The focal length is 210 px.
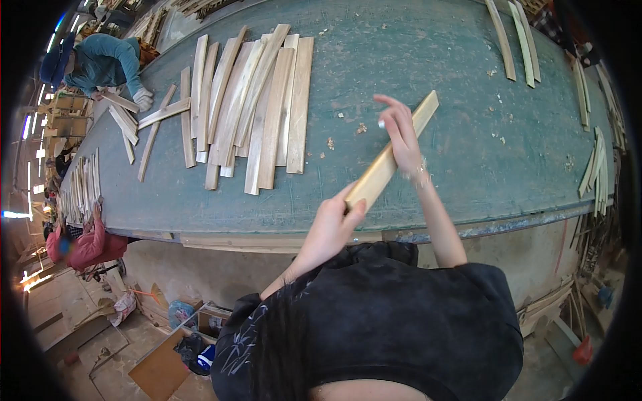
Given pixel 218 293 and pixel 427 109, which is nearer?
pixel 427 109

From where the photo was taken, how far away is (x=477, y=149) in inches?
17.20

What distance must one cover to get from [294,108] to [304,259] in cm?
40.8

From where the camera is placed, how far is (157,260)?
1.720 metres

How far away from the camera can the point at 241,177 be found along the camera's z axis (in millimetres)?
577

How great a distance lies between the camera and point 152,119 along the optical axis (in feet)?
1.981

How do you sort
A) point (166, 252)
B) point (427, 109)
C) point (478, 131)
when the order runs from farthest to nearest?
point (166, 252) > point (478, 131) > point (427, 109)

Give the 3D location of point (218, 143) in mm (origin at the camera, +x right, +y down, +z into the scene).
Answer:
(-308, -177, 548)

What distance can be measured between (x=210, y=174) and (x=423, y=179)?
0.588 metres

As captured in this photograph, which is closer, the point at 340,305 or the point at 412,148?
the point at 340,305

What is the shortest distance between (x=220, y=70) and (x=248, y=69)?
13.1 centimetres

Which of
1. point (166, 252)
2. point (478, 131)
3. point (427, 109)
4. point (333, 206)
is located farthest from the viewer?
point (166, 252)

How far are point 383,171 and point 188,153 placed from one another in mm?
639

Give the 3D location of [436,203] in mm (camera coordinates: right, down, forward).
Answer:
(194, 3, 306)

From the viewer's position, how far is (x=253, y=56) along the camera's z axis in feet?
1.579

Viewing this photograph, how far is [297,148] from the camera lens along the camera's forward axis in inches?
20.54

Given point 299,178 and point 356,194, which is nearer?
point 356,194

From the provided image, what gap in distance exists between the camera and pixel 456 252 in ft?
0.986

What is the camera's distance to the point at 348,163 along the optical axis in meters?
0.517

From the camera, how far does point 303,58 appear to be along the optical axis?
478 mm

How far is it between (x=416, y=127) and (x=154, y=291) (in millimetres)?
3205

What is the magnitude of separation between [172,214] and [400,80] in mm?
896

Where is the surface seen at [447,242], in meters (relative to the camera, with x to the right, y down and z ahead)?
(0.222, 0.072, 0.308)
